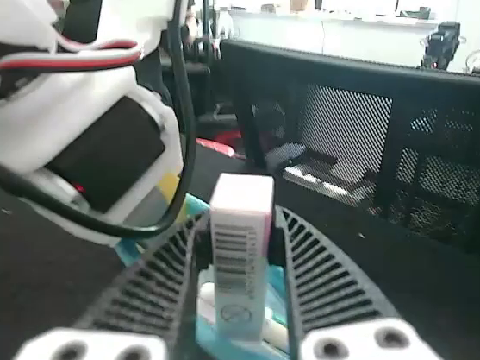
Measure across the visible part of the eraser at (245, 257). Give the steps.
Actual span ≈ 1.7 cm
Edges: (212, 255), (267, 259)
Span in the image = √((267 - 212)² + (259 - 255)²) = 55 px
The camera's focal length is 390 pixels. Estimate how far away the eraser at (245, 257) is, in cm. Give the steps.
Distance = focal length · actual span / span in the image = 390 · 1.7 / 55 = 12.1 cm
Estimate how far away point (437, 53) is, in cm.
111.8
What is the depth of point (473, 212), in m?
0.463
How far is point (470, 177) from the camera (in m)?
0.447
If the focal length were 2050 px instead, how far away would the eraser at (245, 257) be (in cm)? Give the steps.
Distance = focal length · actual span / span in the image = 2050 · 1.7 / 55 = 63.4 cm
